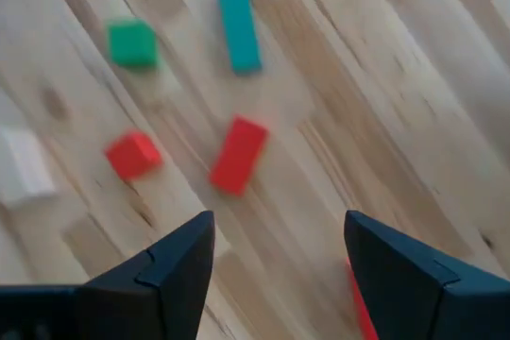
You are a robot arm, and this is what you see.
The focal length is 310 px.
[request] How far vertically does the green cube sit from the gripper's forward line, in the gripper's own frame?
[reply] The gripper's vertical error to the green cube, expressed in its own frame, is 0.070m up.
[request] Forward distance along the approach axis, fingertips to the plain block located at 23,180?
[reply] Counting only the direction the gripper points, the plain block located at 23,180 is ahead of the jaw tips by 0.170m.
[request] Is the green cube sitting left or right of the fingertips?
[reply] Relative to my fingers, the green cube is on my left.
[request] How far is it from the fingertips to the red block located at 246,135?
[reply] The distance separating the red block located at 246,135 from the fingertips is 0.154m.
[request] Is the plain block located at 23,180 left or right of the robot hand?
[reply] The plain block located at 23,180 lies to the gripper's left.
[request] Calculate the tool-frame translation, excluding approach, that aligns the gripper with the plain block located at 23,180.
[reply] The in-plane displacement from the gripper axis to the plain block located at 23,180 amounts to 0.231m left and 0.055m down.
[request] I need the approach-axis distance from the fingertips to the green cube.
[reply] The approach-axis offset between the TCP and the green cube is 0.168m.
